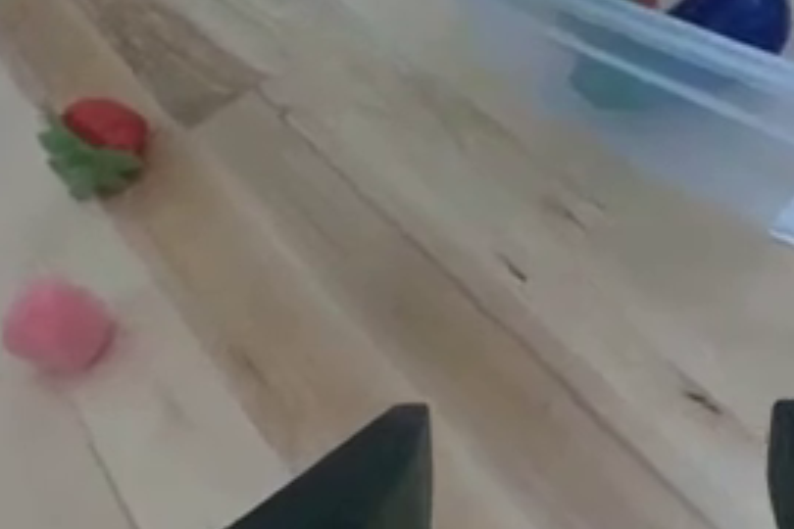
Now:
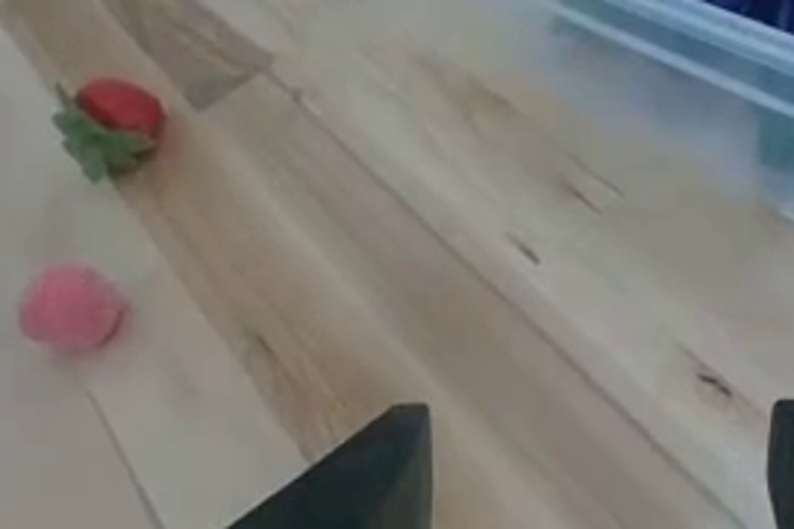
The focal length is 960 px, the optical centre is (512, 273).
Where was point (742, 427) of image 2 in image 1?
[732, 444]
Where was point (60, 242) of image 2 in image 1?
[47, 262]
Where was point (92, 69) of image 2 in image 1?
[79, 87]
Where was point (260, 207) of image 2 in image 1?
[248, 226]
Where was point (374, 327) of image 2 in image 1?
[363, 346]
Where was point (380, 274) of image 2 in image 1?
[369, 293]
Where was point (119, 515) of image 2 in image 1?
out of view
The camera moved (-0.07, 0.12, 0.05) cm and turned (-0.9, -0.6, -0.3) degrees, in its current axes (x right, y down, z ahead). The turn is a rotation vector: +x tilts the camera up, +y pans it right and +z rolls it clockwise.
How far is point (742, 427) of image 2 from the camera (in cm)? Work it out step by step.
In image 1: (732, 444)
Lens distortion: small
With the camera's turn undone = (732, 444) rotated by (0.9, 0.6, 0.3) degrees = (741, 430)
Disparity in y = 430 − 427 = 3 px, too small to triangulate
Estimated depth ≈ 26.0 cm
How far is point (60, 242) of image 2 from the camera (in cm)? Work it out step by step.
In image 1: (47, 262)
Lens distortion: small
With the camera's turn undone = (47, 262) rotated by (0.9, 0.6, 0.3) degrees = (59, 245)
Disparity in y = 245 − 242 = 3 px, too small to triangulate
Estimated depth ≈ 36.2 cm
